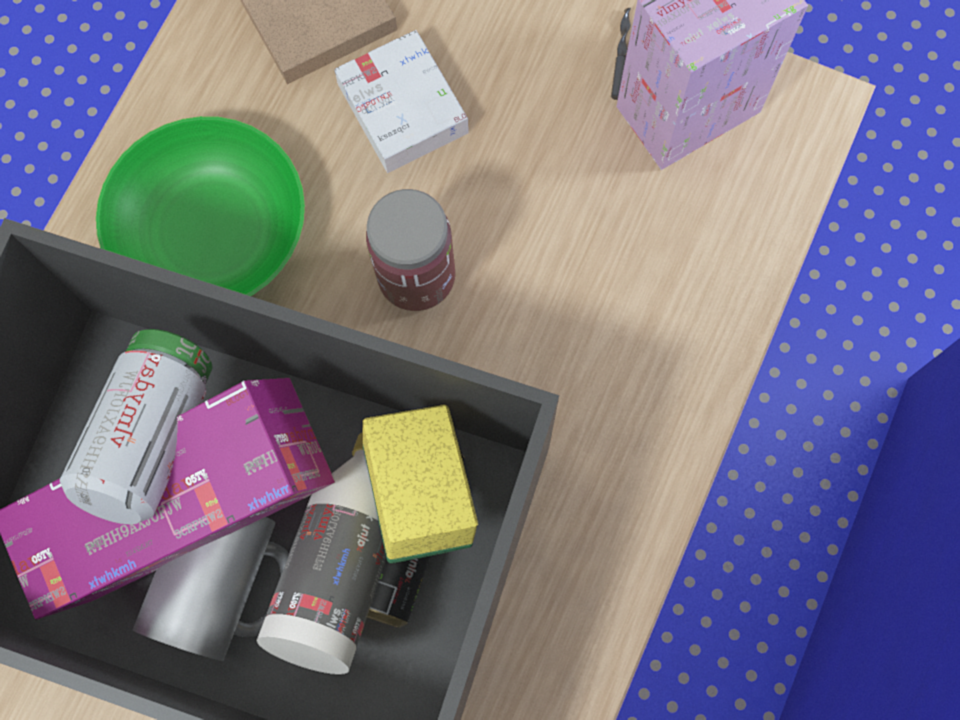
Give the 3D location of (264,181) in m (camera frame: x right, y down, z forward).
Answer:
(-0.171, -0.142, 0.985)

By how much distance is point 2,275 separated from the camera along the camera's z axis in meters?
0.814

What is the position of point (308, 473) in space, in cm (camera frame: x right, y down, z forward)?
(-10.9, 7.2, 79.2)

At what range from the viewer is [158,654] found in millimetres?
899

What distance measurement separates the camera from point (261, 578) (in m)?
0.912

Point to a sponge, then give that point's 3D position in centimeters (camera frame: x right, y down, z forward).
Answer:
(418, 483), at (-3.9, 7.8, 78.8)

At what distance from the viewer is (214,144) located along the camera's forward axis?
3.233ft

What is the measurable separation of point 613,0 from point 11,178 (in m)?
0.990

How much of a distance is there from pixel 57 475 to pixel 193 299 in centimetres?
21.7

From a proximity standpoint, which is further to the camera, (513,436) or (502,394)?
(513,436)

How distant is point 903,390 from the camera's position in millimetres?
1586

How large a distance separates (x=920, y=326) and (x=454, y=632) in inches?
37.54

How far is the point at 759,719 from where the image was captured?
1.484 meters

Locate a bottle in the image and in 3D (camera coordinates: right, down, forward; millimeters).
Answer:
(329, 575), at (-96, 138, 793)

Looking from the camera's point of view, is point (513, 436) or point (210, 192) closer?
point (513, 436)

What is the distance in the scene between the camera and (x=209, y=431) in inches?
30.64

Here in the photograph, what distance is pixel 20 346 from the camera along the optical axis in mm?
870

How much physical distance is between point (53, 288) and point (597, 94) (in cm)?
45.2
